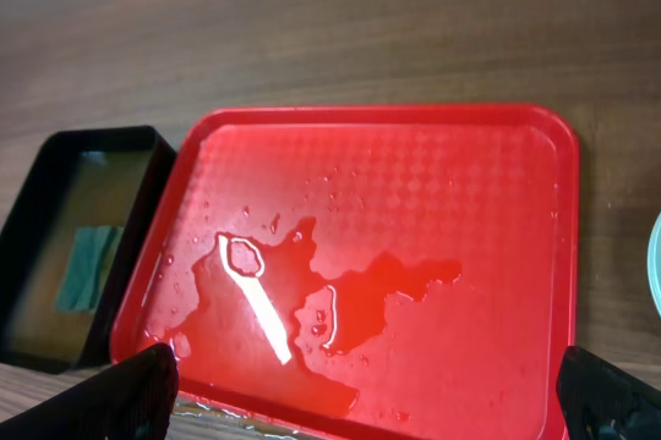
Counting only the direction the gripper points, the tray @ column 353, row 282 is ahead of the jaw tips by 220 mm.
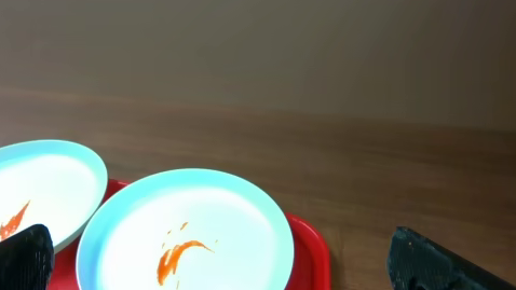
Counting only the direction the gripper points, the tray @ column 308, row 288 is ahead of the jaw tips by 133 mm.
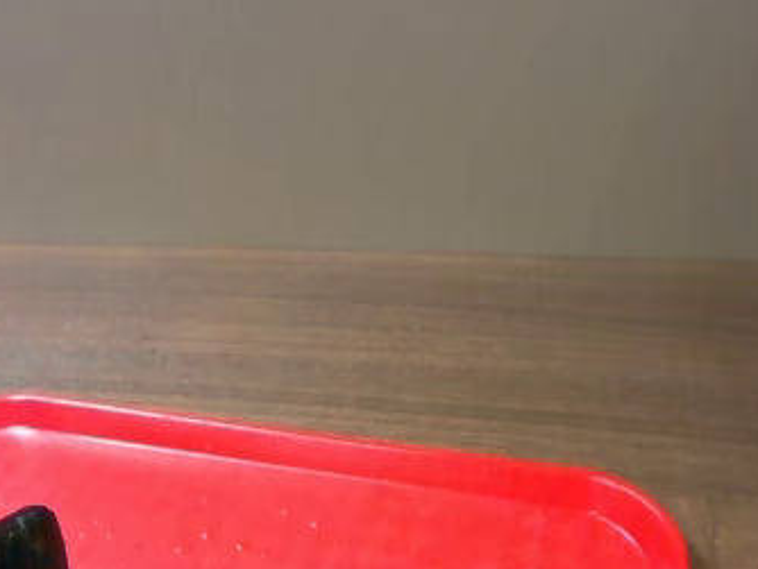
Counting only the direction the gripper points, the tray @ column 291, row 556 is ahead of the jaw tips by 177 mm.
